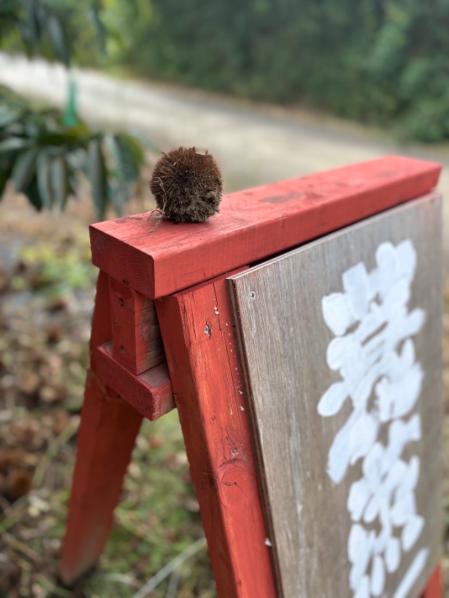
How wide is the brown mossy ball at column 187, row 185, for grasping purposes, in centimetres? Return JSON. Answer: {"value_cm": 6.8}
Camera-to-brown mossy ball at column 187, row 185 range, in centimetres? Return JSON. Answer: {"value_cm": 61.8}
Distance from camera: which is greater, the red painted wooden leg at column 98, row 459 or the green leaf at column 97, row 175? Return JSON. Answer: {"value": "green leaf"}
